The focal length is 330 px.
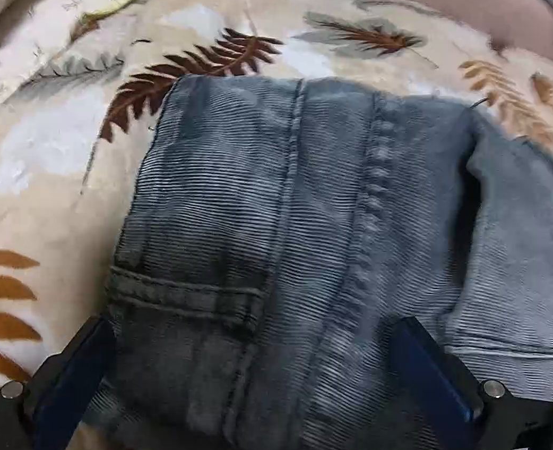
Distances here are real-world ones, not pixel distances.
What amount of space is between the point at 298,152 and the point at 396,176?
0.043 metres

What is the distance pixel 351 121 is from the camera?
14.0cm

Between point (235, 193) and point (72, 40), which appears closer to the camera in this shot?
point (235, 193)

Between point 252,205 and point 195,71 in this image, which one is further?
point 195,71

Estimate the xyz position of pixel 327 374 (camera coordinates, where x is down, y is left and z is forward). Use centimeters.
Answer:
(4.8, -1.7, 9.7)

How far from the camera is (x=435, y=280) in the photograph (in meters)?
0.118

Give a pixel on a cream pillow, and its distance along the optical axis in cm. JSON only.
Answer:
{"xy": [51, 20], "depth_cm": 24.2}

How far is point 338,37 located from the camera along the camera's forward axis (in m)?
0.286

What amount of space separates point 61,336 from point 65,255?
38mm

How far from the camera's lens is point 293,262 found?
112mm

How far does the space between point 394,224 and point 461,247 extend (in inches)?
1.30

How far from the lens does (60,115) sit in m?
0.183

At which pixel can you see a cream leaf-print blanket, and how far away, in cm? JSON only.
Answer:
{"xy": [40, 179], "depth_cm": 15.1}

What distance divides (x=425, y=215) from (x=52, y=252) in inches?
6.75

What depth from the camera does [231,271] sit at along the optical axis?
112mm

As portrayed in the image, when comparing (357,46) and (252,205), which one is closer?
(252,205)

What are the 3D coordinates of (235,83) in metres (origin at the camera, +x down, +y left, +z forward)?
(-0.071, 0.019, 0.153)

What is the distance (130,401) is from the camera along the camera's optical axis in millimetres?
101

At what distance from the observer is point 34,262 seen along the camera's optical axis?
0.127 meters
